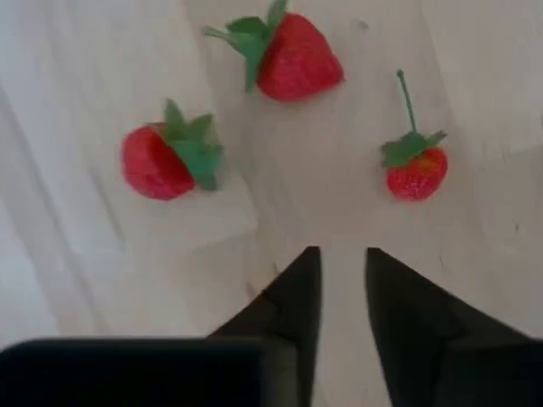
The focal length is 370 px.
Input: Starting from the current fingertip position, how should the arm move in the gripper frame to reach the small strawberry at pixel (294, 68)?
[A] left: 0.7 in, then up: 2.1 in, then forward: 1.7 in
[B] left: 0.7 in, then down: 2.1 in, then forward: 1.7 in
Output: A
